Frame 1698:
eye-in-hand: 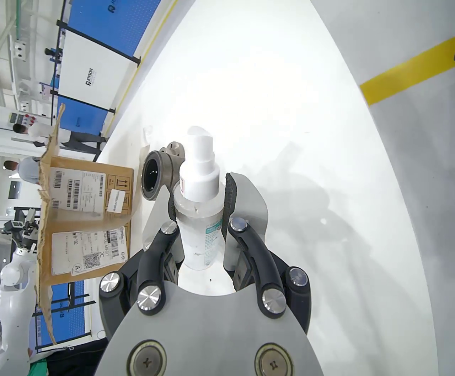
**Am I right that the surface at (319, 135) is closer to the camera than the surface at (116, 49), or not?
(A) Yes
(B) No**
A

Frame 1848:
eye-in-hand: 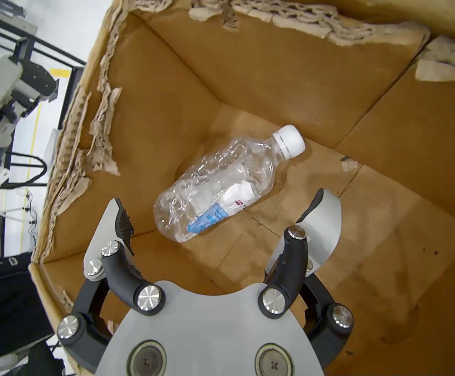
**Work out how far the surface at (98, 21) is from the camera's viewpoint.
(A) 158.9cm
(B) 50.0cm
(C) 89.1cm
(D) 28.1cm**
A

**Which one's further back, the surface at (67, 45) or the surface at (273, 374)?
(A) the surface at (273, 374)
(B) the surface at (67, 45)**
B

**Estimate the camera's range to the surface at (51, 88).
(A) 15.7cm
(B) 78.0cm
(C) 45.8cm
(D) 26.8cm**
D

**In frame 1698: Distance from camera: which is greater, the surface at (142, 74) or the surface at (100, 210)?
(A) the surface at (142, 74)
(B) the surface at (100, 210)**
A

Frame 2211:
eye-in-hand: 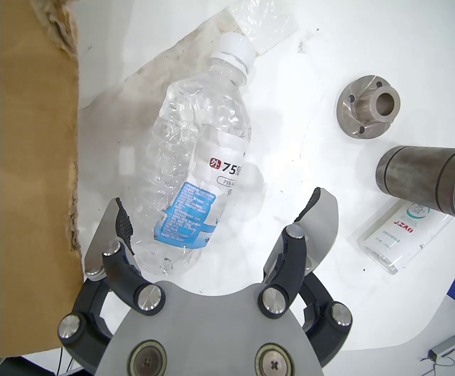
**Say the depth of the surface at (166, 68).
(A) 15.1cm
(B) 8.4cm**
A

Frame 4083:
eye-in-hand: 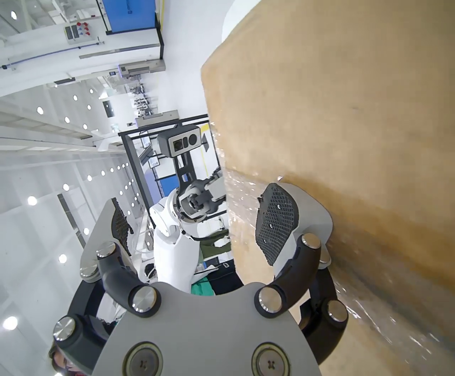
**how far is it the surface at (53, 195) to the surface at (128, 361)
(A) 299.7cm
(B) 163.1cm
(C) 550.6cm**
C

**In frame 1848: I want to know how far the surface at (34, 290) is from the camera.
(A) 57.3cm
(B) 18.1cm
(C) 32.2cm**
A

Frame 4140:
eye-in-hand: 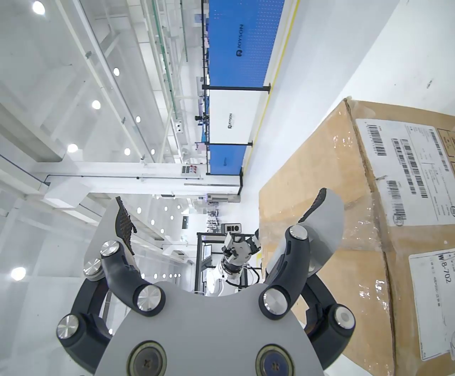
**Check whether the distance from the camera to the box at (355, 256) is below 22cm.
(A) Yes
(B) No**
A

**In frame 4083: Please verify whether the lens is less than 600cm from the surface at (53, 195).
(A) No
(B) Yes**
B

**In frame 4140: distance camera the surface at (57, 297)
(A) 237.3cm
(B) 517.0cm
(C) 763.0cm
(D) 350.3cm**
D

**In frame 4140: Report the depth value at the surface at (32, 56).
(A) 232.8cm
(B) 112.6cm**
A

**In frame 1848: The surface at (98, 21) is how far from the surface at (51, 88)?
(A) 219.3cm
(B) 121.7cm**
A

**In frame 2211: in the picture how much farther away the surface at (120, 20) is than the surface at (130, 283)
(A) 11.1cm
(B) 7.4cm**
B

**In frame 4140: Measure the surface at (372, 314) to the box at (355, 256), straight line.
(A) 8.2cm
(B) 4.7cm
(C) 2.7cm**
B

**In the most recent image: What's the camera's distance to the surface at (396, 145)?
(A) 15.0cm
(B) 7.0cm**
A

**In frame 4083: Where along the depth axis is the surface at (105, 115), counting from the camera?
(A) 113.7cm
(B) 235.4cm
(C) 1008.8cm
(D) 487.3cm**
D

